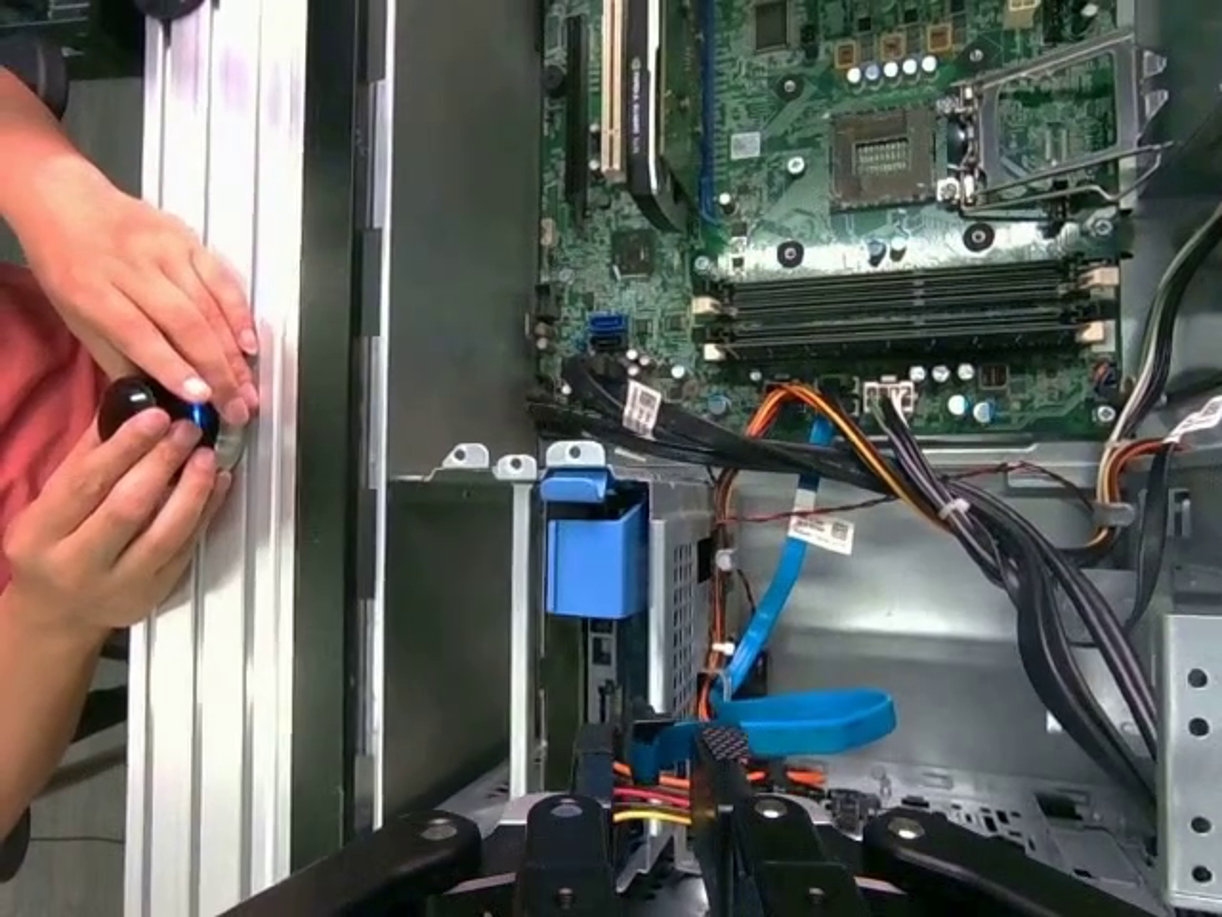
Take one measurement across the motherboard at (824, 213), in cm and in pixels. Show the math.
True span ~ 24.8 cm
Edges: (543, 208), (1124, 220)
Span in the image = sqrt((1124 - 543)**2 + (220 - 208)**2) = 581 px
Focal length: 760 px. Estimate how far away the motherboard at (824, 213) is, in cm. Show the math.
Depth = focal length * true span / span in the image = 760 * 24.8 / 581 = 32.4 cm
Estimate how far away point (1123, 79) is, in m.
0.28
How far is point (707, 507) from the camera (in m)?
0.28
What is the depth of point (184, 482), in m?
0.42
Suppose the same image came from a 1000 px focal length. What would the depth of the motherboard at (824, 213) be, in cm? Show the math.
Depth = focal length * true span / span in the image = 1000 * 24.8 / 581 = 42.7 cm
